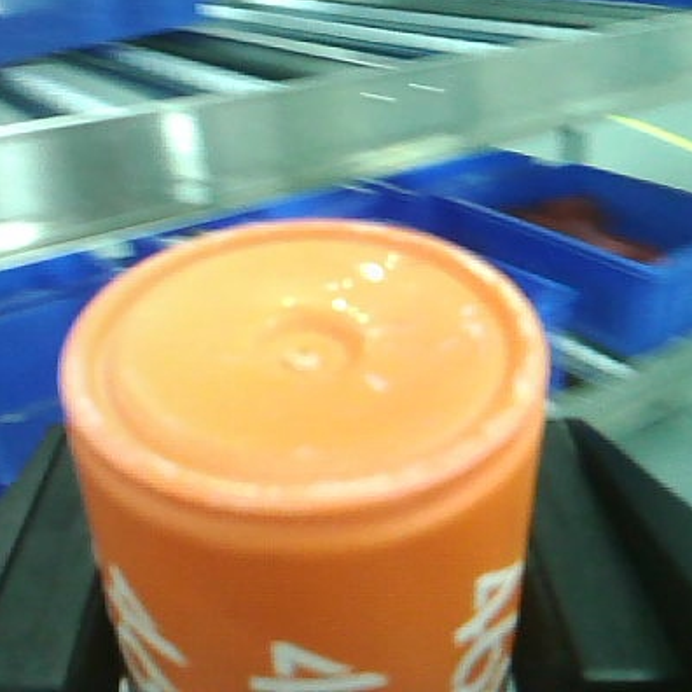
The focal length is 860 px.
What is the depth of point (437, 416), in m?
0.075
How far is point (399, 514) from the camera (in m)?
0.068
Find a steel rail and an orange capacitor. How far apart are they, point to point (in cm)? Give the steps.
Steel rail: at (96, 175), depth ≈ 67.7 cm
Orange capacitor: at (304, 449), depth ≈ 7.2 cm
Difference across the image ≈ 17.6 cm
Depth difference = 67.7 − 7.2 = 60.5 cm
Distance = √(difference across the image² + depth difference²) = √(17.6² + 60.5²) = 63.0 cm
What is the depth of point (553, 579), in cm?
8.3
